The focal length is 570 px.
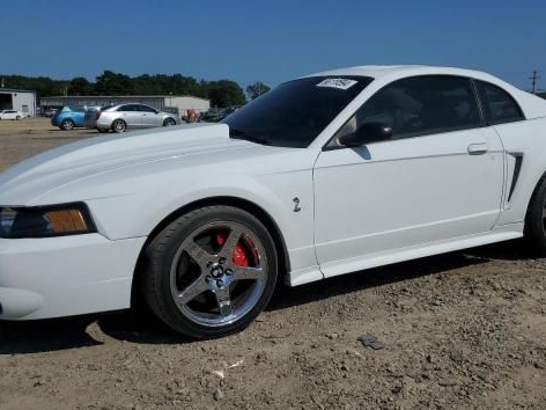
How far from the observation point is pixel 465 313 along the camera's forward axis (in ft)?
11.2

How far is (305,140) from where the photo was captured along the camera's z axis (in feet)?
11.2

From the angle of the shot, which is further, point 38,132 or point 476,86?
point 38,132

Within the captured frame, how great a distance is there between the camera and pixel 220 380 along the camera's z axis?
2666mm

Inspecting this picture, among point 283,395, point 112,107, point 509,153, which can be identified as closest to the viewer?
point 283,395

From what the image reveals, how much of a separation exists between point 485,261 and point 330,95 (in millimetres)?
1869

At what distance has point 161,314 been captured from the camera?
2949 mm

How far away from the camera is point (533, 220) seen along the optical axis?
426 centimetres

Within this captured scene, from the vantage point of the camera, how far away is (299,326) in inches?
129

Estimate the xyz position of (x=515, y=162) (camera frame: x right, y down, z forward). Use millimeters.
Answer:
(1743, -304, 4095)

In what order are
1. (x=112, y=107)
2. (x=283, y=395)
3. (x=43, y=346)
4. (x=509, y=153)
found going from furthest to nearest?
(x=112, y=107), (x=509, y=153), (x=43, y=346), (x=283, y=395)

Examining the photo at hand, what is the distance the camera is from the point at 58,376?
2.72m

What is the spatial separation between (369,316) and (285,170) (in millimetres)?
1000

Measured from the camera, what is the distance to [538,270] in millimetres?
4198

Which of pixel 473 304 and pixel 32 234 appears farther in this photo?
pixel 473 304

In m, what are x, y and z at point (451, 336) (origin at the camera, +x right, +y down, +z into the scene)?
(0.97, 0.71, 3.09)

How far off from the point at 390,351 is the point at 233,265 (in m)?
0.94

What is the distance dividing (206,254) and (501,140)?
2304mm

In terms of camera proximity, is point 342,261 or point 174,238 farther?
point 342,261

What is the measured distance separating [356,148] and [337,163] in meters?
0.18

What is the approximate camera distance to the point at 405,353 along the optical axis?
2896 mm

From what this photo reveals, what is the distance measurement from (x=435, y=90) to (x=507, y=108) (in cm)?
68

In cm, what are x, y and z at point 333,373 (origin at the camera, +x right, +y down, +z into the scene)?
(29, 79, 270)
